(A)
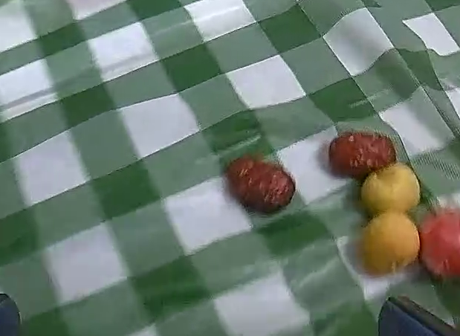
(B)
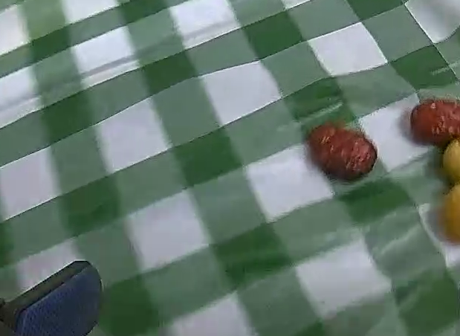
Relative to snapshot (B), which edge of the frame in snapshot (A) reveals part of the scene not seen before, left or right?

right

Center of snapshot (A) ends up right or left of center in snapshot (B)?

right

